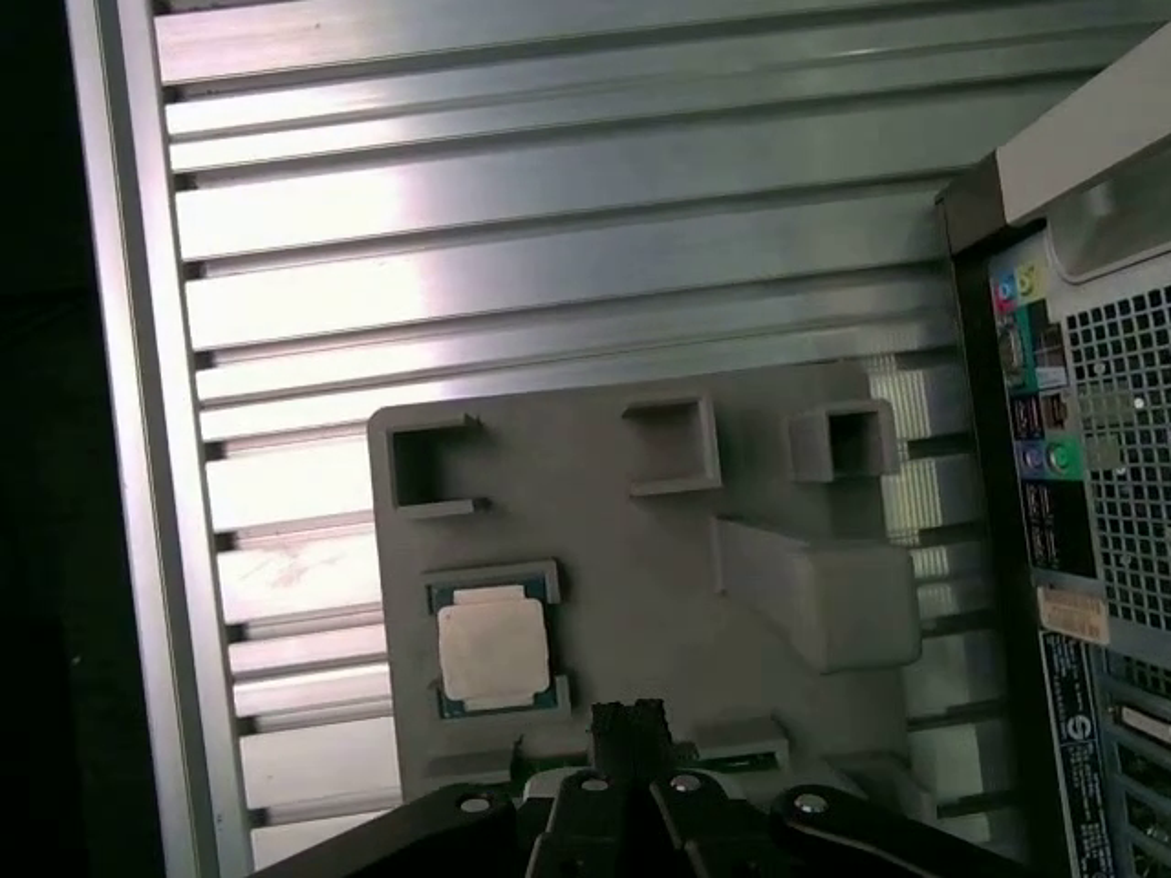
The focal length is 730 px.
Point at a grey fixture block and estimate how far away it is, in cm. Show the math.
Location: (838, 439)
Edges: (788, 447), (895, 435)
Size in the image = √((895 − 788)² + (447 − 435)²) = 108 px
Real size ≈ 4.3 cm
Distance from the camera = focal length × real size ÷ size in the image = 730 × 4.3 ÷ 108 = 29.1 cm
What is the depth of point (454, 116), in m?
0.32
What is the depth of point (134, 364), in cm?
31.2
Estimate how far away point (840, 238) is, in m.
0.32
